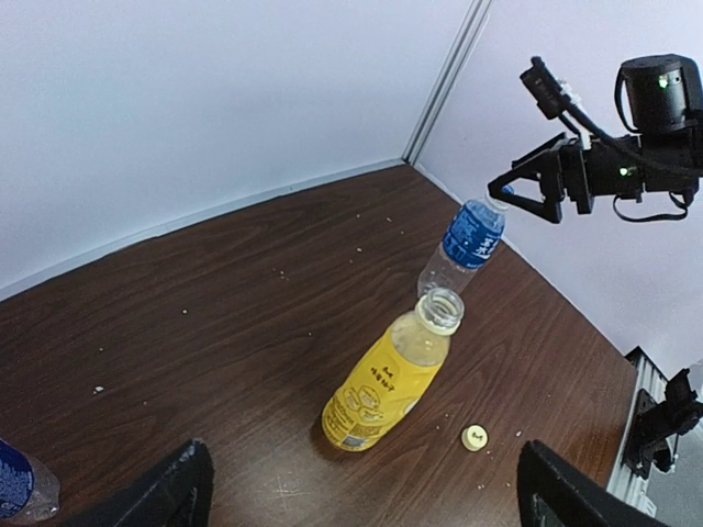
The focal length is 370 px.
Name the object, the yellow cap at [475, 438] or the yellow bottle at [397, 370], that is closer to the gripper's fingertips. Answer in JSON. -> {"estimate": "yellow bottle"}
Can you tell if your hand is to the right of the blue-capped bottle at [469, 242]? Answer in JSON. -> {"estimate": false}
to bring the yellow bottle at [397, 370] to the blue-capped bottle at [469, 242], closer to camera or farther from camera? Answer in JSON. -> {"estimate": "farther"}
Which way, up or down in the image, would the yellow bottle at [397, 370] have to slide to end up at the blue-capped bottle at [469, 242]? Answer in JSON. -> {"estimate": "up"}
